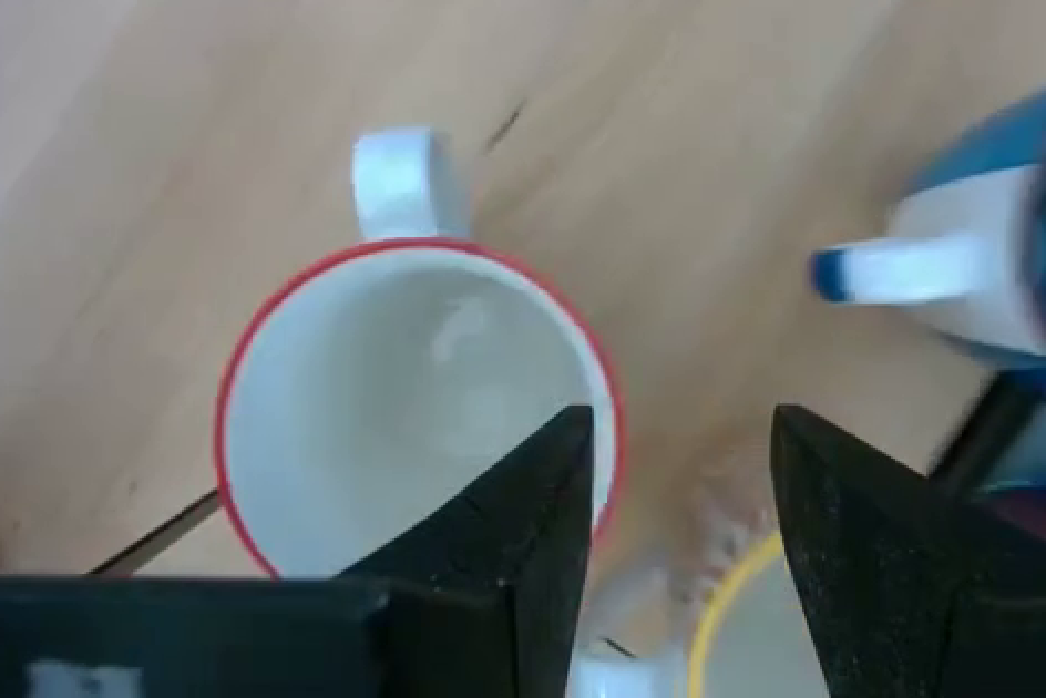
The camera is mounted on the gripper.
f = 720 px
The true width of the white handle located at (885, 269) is 16 mm.
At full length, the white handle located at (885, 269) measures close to 41 mm.
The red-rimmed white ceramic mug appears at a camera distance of 253 mm.
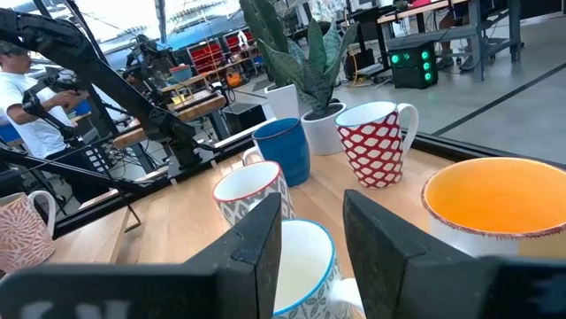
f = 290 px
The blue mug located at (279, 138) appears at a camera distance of 459 mm.
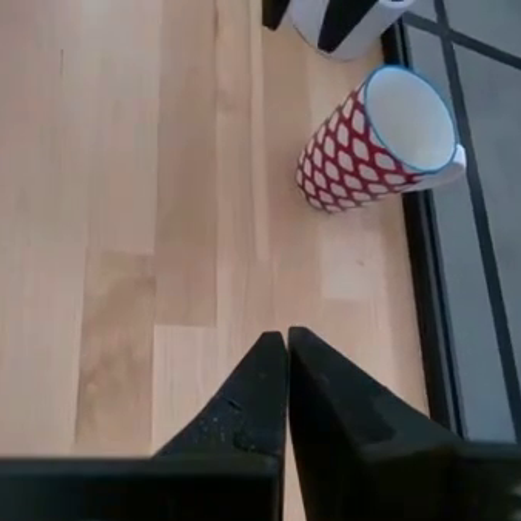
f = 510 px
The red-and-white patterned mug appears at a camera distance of 329 mm.
